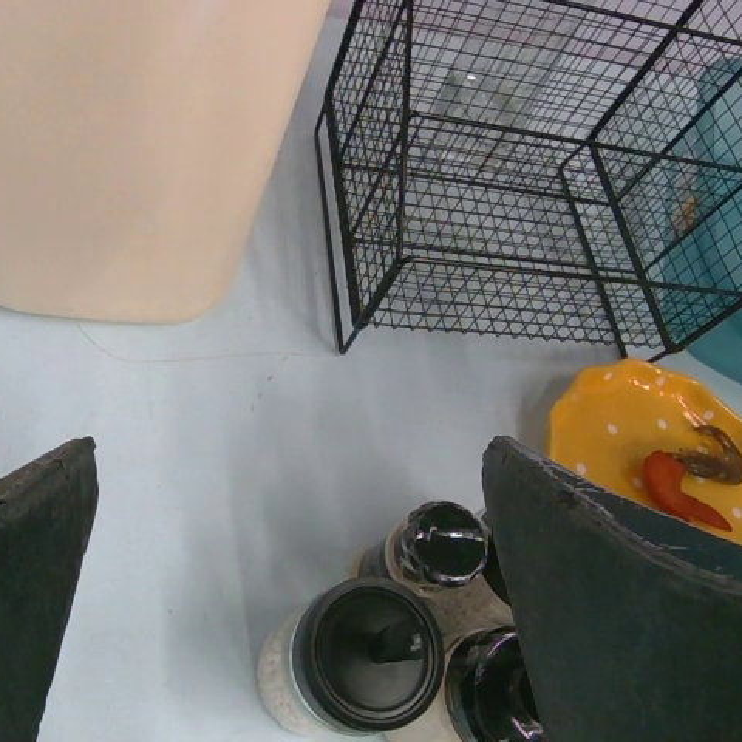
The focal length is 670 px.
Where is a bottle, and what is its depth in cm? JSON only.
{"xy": [484, 711], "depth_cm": 26.8}
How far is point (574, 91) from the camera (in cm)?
66.8
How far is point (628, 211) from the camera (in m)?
0.57
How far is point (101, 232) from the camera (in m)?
0.35
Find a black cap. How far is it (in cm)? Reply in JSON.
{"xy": [365, 648], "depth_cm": 27.2}
